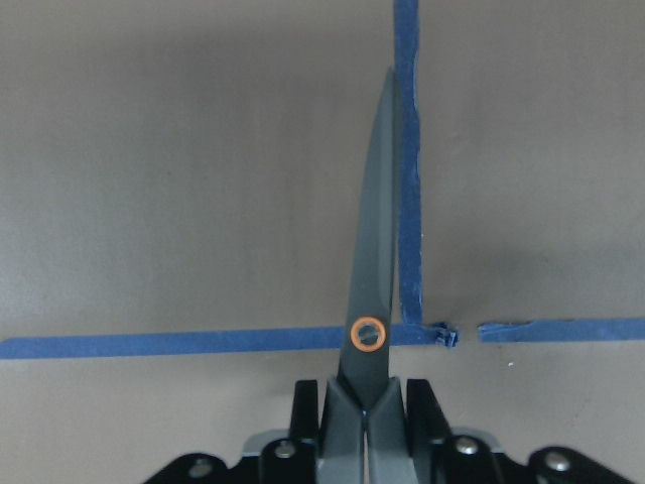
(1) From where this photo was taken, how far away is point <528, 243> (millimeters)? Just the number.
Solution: 199
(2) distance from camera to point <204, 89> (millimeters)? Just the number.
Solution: 195
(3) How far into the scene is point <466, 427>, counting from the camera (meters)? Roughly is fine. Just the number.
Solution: 0.21
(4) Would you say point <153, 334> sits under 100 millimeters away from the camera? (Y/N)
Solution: N
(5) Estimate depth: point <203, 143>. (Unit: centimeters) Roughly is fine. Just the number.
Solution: 20
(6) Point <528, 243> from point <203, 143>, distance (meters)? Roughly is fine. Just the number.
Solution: 0.14
